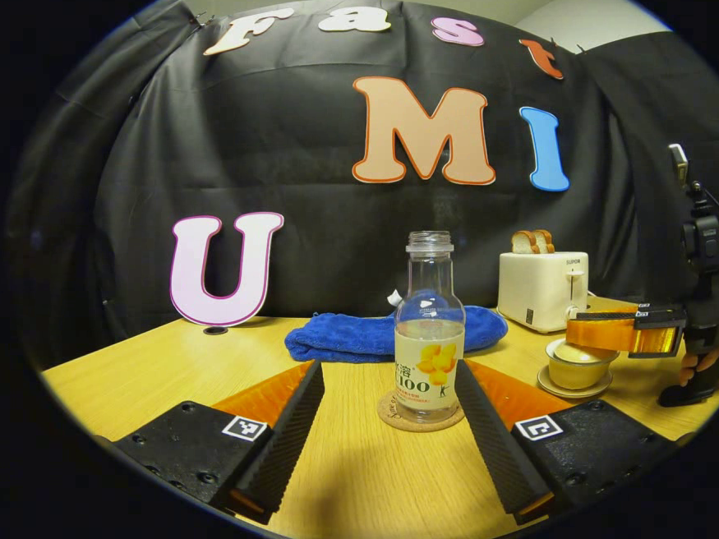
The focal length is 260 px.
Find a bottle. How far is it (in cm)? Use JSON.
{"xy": [429, 313], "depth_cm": 18.5}
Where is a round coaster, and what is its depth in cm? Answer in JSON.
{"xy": [389, 406], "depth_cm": 21.4}
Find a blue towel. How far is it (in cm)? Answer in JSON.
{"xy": [338, 338], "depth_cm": 35.5}
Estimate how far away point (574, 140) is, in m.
0.63
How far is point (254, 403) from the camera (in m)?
0.09
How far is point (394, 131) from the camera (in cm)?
55.1
